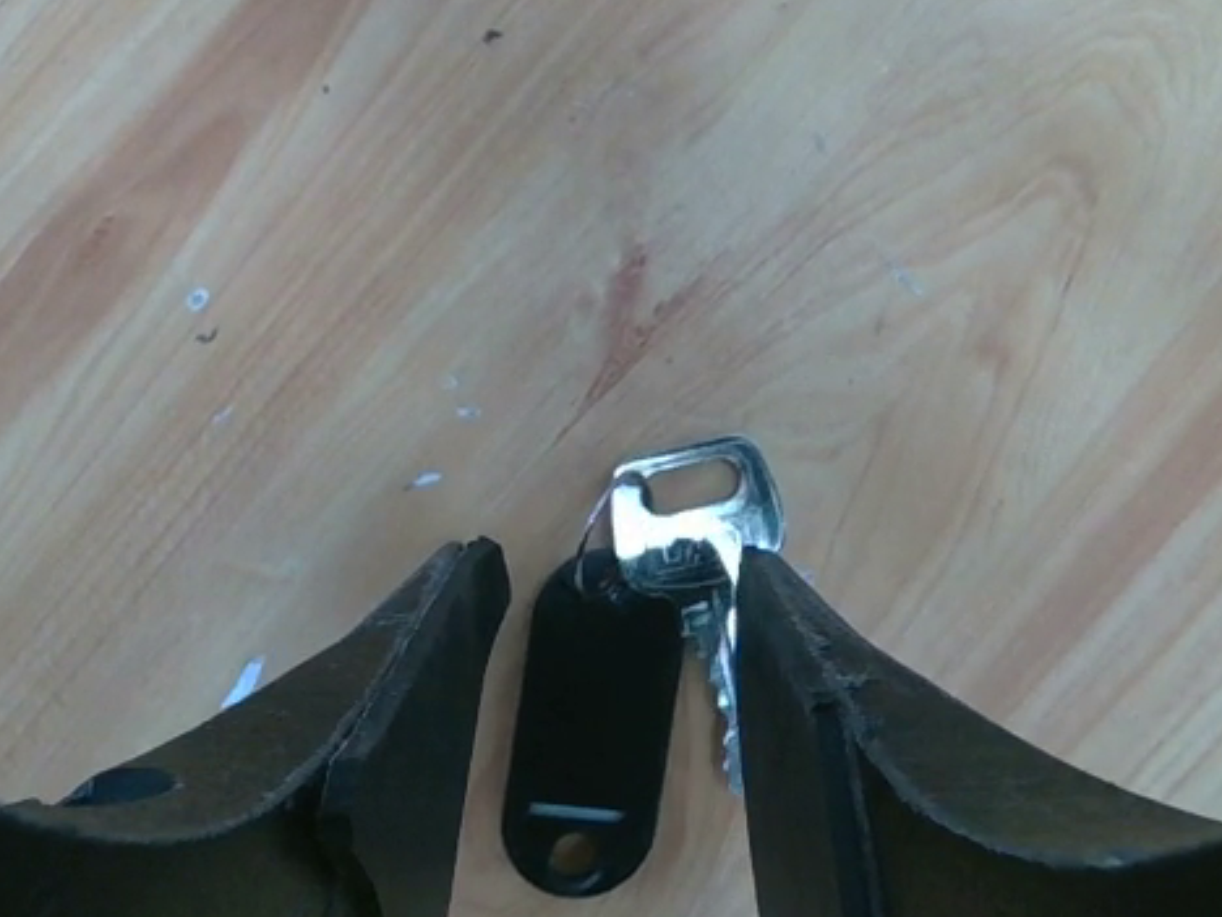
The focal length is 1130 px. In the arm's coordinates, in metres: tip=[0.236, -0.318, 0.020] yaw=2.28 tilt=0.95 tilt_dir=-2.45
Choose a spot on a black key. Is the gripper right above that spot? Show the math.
Black key: at (599, 691)
Going straight down, the gripper lands at: (602, 567)
Error right in the image: about 0.000 m
Error up in the image: about -0.017 m
Image right, in the arm's axes = (cos(yaw), sin(yaw)) = (cos(2.28), sin(2.28)) = (-0.651, 0.759)
Image up, in the arm's axes = (-sin(yaw), cos(yaw)) = (-0.759, -0.651)
Move = error right * image right + error up * image up = 0.000 * (-0.651, 0.759) + (-0.017) * (-0.759, -0.651) = (0.013, 0.011) m
Goal = tip + move = (0.236, -0.318) + (0.013, 0.011) = (0.249, -0.307) m
Distance to move = sqrt(0.013^2 + 0.011^2) = 0.017 m
Lined up (within 0.02 m)? 0.017 < 0.02, so yes
